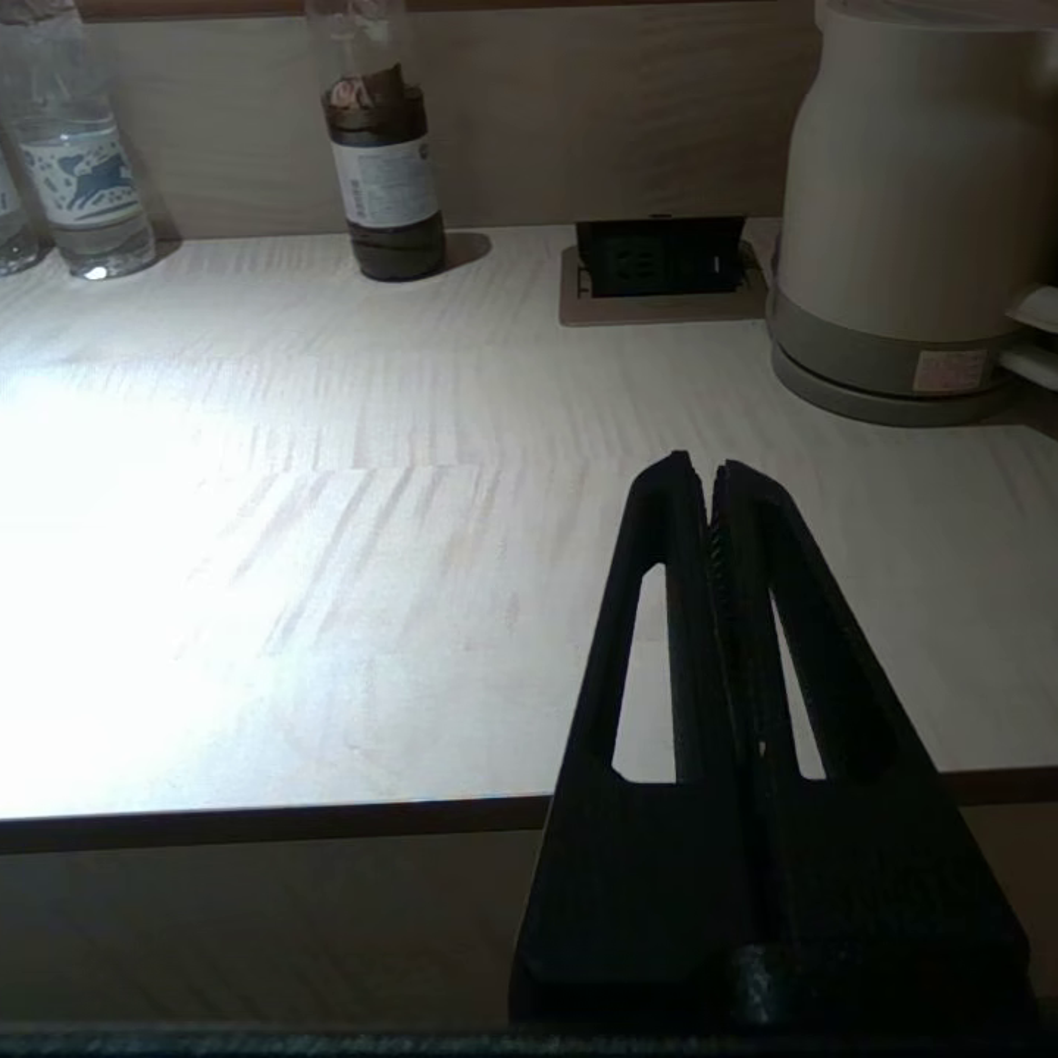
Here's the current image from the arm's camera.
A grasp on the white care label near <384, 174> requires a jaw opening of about 60 mm.
